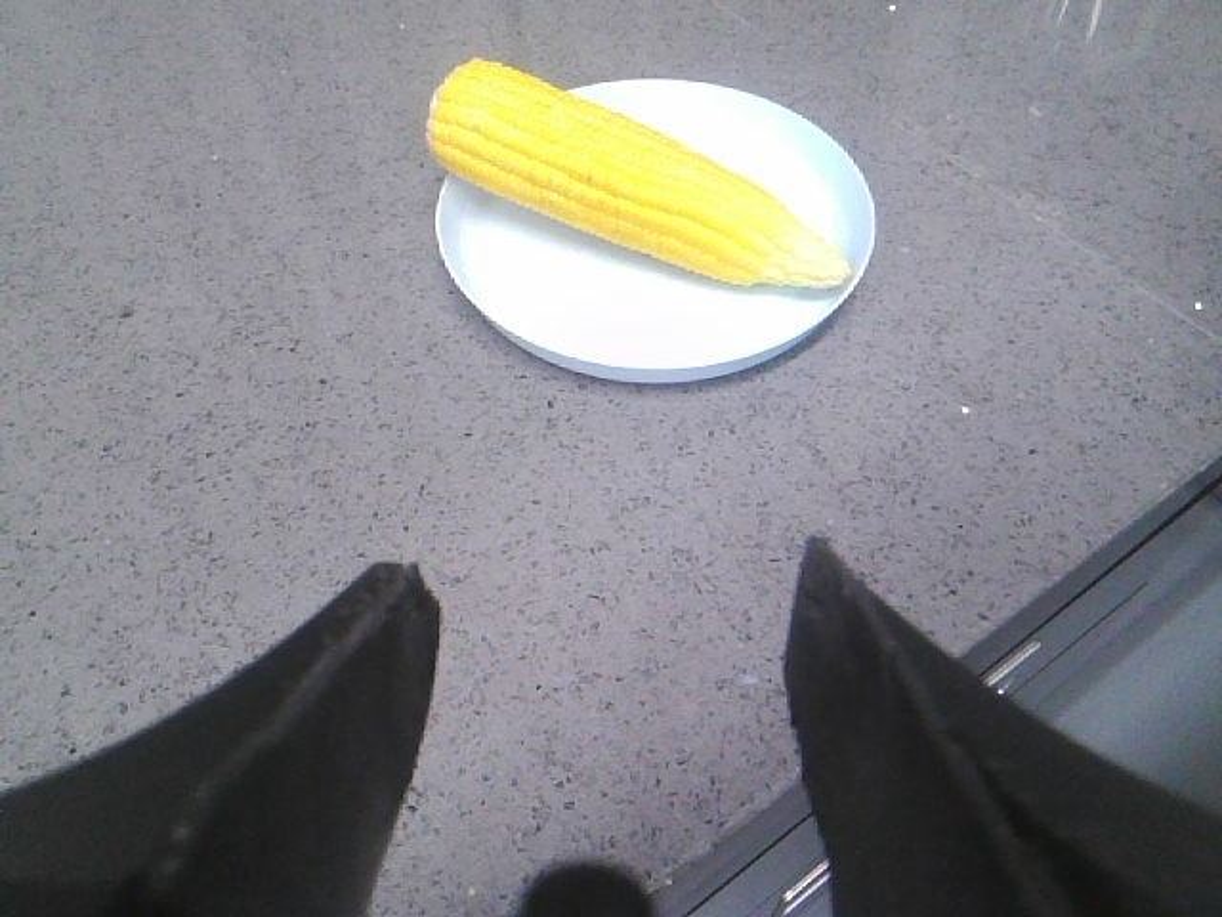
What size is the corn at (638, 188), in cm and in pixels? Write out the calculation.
True size ≈ 17.8 cm
Opposite edges: (434, 100), (846, 278)
Size in pixels = √((846 − 434)² + (278 − 100)²) = 449 px
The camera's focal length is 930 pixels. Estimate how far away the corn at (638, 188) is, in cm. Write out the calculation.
Distance = focal length × true size ÷ size in pixels = 930 × 17.8 ÷ 449 = 36.9 cm
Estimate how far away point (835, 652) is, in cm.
10.8
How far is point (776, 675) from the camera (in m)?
0.286
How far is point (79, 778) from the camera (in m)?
0.071
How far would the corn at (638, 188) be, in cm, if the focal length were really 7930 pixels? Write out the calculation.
Distance = focal length × true size ÷ size in pixels = 7930 × 17.8 ÷ 449 = 314.4 cm
